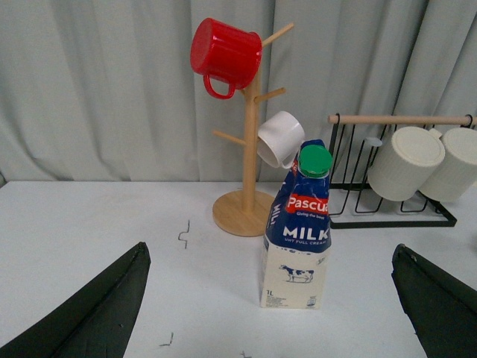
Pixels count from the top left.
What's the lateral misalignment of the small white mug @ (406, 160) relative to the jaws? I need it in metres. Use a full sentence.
For the fingers to line up with the small white mug @ (406, 160), the hand should shift 0.226 metres to the right.
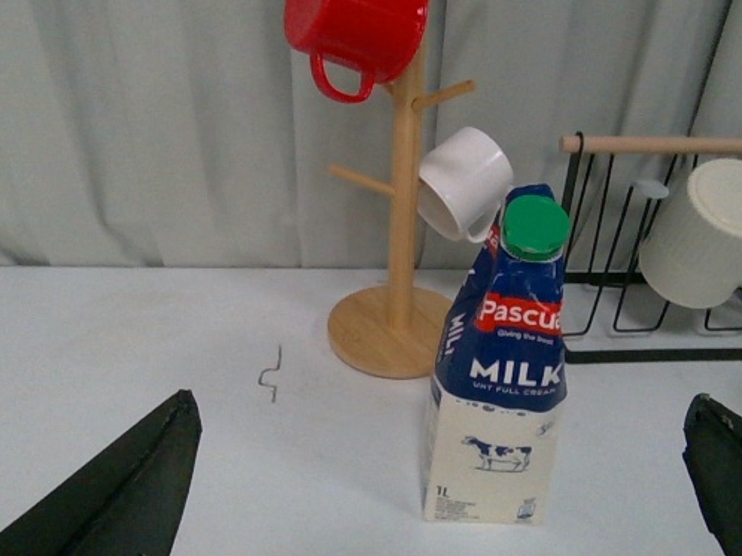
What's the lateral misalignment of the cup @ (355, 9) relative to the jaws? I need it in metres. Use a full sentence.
For the fingers to line up with the cup @ (355, 9), the hand should shift 0.021 metres to the left.
